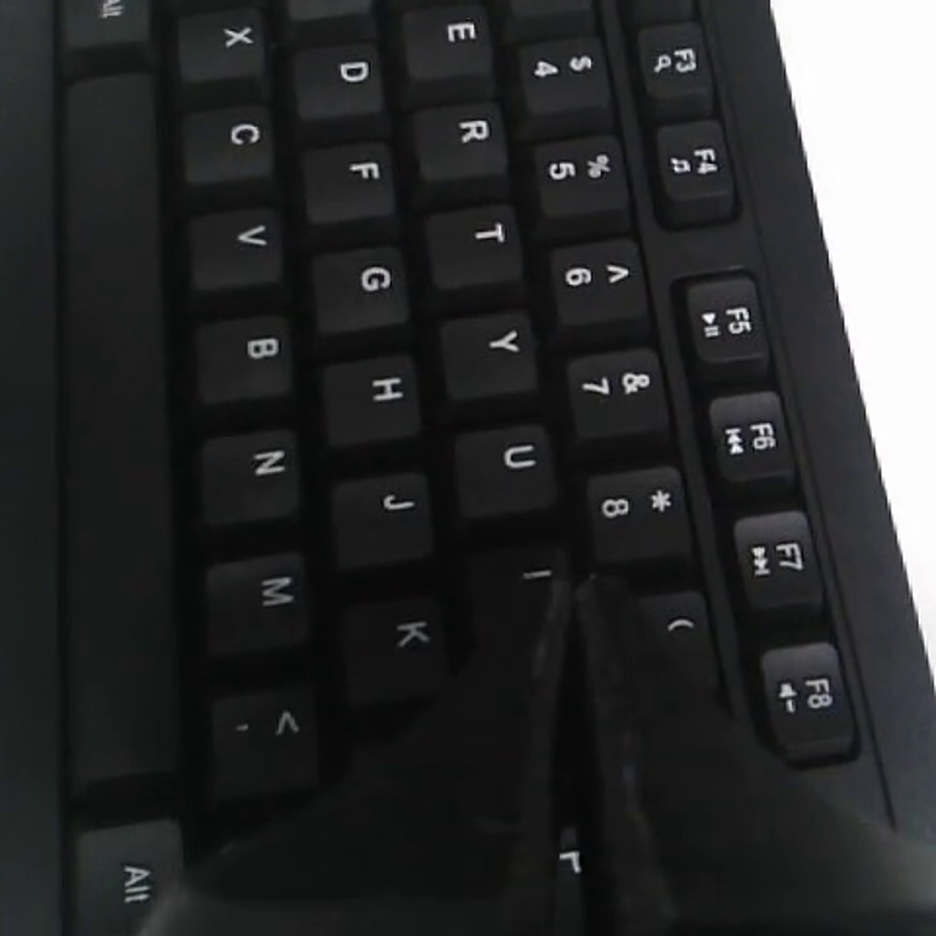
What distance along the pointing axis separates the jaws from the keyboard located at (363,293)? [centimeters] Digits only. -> 5
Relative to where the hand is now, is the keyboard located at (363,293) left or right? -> left
